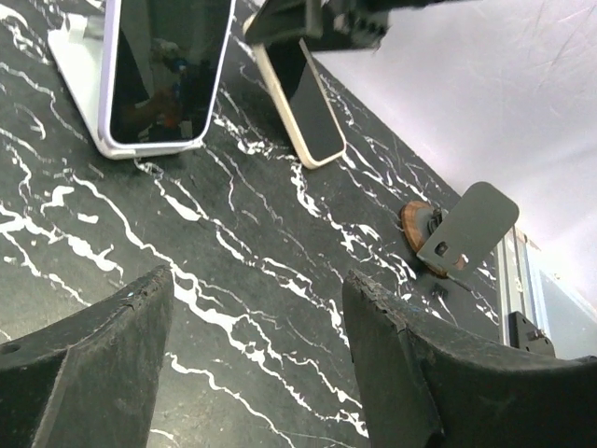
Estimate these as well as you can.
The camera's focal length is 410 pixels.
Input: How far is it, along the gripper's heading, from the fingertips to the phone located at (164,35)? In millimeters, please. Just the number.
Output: 143
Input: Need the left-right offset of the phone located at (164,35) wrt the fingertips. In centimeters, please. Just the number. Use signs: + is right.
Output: -5.2
